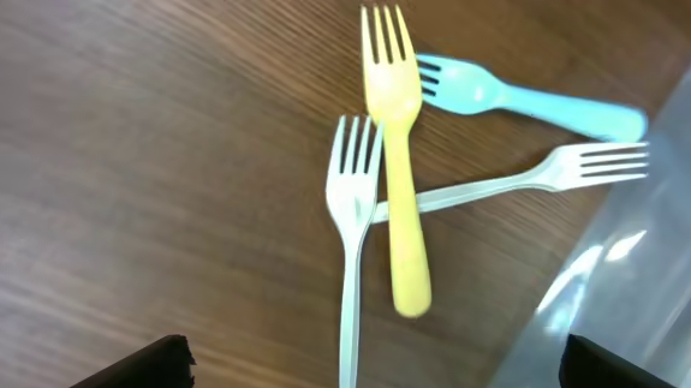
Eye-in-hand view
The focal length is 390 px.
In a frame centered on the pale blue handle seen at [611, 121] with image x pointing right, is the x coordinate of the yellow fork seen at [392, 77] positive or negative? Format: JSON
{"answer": "negative"}

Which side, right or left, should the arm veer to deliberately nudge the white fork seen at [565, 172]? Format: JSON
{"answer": "right"}

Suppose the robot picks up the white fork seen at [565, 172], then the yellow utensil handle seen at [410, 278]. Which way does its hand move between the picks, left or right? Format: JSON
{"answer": "left"}

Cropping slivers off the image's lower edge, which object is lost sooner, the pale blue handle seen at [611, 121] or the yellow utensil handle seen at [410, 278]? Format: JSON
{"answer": "the yellow utensil handle"}

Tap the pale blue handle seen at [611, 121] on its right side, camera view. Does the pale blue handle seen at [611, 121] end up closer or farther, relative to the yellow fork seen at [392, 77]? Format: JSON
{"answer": "closer"}

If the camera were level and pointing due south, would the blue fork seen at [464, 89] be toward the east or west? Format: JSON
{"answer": "west"}

